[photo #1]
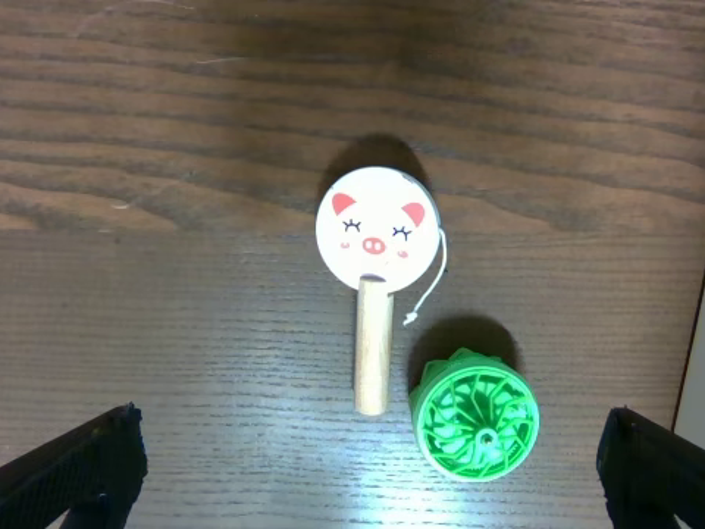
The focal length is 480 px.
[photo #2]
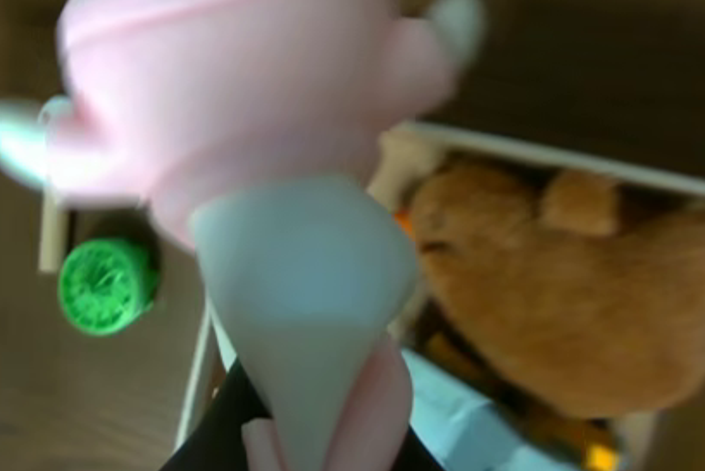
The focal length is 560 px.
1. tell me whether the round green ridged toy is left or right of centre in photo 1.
right
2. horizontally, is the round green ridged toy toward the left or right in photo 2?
left
